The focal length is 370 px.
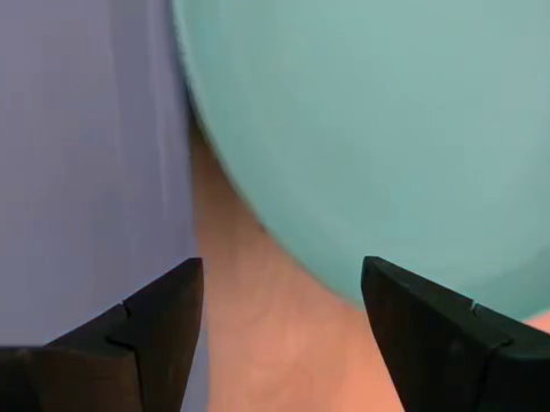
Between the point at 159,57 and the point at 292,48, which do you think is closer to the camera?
the point at 159,57

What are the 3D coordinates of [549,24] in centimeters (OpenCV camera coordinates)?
(13.2, -8.8, 19.1)

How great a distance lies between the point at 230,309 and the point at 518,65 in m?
0.178

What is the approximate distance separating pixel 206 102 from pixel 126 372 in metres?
0.097

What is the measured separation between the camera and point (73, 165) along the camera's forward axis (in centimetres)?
11.8

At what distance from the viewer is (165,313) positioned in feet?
0.233

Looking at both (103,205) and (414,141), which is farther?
(414,141)

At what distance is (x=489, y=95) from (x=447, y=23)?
0.041 meters

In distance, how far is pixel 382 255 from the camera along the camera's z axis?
0.170 m

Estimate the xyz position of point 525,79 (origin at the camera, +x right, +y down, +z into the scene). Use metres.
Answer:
(0.122, -0.062, 0.192)

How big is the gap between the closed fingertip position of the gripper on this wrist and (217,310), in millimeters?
49

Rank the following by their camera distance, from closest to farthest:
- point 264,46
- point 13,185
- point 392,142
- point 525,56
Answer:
point 13,185, point 264,46, point 392,142, point 525,56

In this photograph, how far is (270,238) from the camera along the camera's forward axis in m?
0.150

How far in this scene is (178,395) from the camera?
8.0 cm

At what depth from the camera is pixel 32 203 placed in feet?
0.378

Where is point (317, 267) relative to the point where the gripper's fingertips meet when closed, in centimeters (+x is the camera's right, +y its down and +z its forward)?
(1.5, 0.5, 3.9)

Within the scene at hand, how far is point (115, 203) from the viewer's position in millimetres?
123

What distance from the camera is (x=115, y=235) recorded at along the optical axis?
124mm

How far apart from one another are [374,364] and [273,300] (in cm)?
6.2

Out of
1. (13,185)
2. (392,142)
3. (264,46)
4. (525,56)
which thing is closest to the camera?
(13,185)

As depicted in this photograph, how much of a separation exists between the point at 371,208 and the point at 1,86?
14.6 centimetres

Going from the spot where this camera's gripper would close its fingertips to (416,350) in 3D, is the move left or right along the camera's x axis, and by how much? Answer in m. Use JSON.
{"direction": "right", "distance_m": 0.028}

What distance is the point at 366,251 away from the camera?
16.6 cm

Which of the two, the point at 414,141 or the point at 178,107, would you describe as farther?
the point at 414,141

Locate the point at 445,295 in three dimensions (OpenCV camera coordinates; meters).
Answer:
(0.034, 0.018, 0.079)

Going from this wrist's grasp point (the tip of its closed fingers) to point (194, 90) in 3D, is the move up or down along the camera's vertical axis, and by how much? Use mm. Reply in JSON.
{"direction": "up", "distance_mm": 59}
